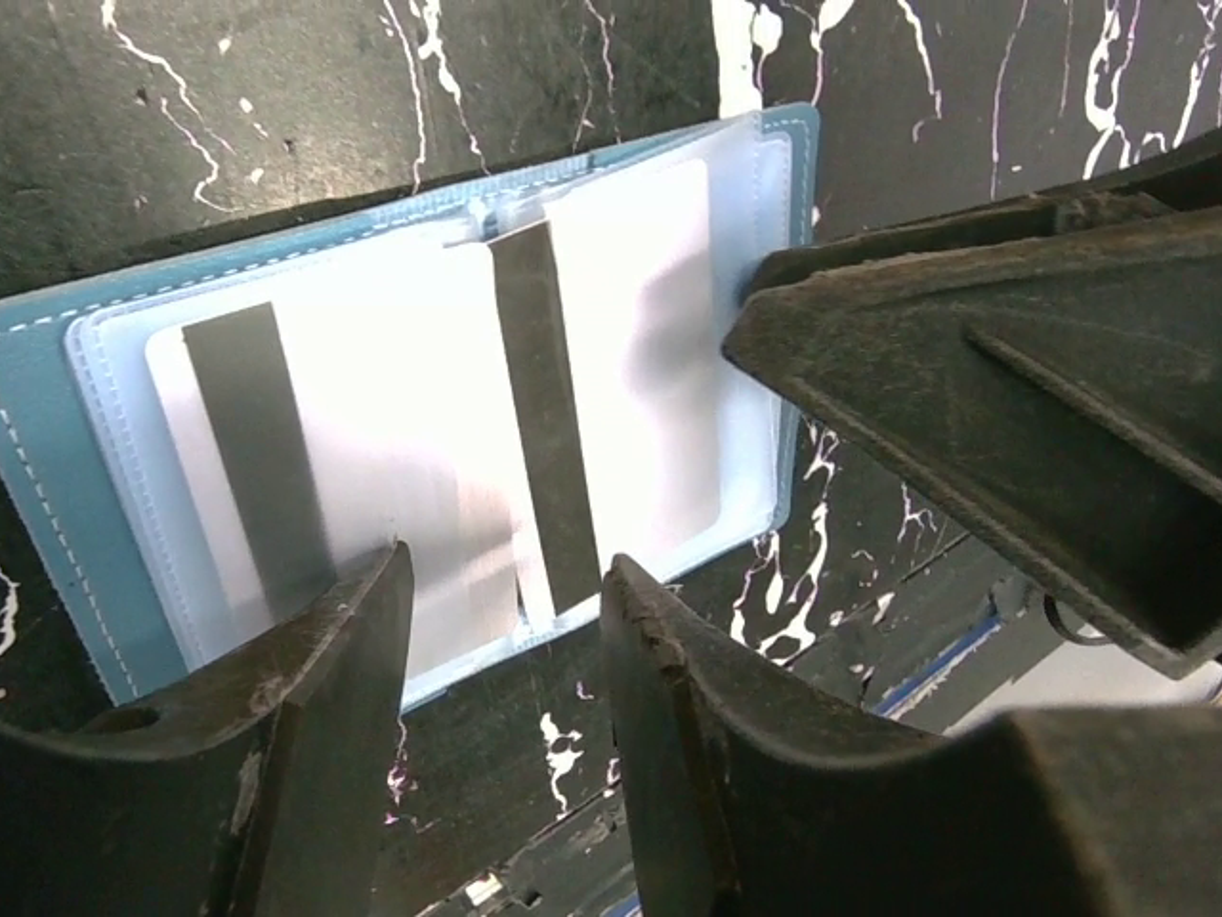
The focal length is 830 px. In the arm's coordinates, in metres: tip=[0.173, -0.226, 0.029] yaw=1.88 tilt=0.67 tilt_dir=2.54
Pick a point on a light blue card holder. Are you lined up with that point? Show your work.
Light blue card holder: pixel (67, 415)
Going straight down, the gripper lands at: (469, 538)
Gap right in the picture ≈ -0.060 m
Gap up in the picture ≈ 0.038 m
Picture right, in the arm's axes = (cos(yaw), sin(yaw)) = (cos(1.88), sin(1.88)) = (-0.304, 0.953)
Picture up, in the arm's axes = (-sin(yaw), cos(yaw)) = (-0.953, -0.304)
Move = gap right × picture right + gap up × picture up = -0.060 × (-0.304, 0.953) + 0.038 × (-0.953, -0.304) = (-0.018, -0.069) m
New position = tip + move = (0.173, -0.226) + (-0.018, -0.069) = (0.155, -0.295) m
Distance to move = √((-0.018)² + (-0.069)²) = 0.071 m
Lined up (within 0.02 m)? 0.071 ≥ 0.02, so no
